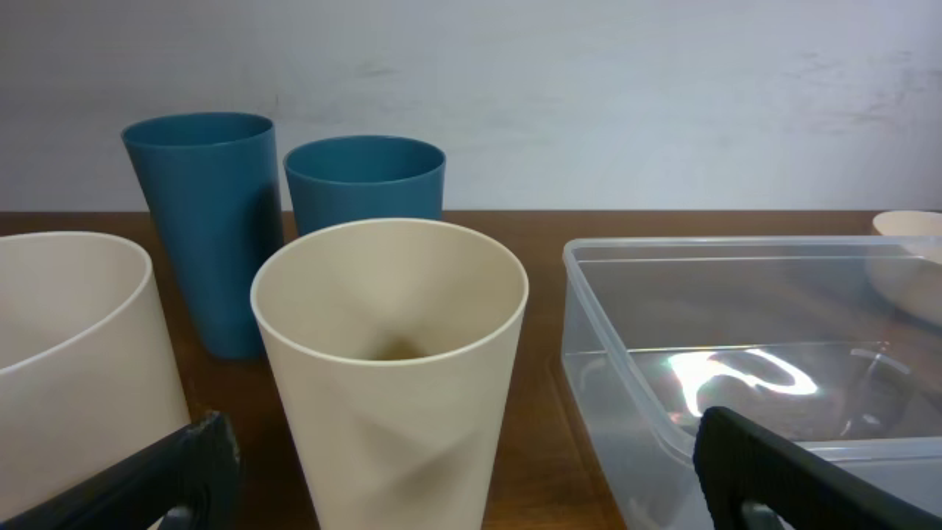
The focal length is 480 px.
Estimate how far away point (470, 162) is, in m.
0.622
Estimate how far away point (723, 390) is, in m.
0.358
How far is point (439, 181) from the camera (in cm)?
26.8
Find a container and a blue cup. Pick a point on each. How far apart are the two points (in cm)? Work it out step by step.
Container: pixel (746, 324), depth ≈ 38.7 cm
Blue cup: pixel (203, 161), depth ≈ 28.0 cm
Difference in the image plane ≈ 39.7 cm
Depth difference = 38.7 - 28.0 = 10.7 cm
Total distance = sqrt(difference in the image plane^2 + depth difference^2) = sqrt(39.7^2 + 10.7^2) = 41.1 cm
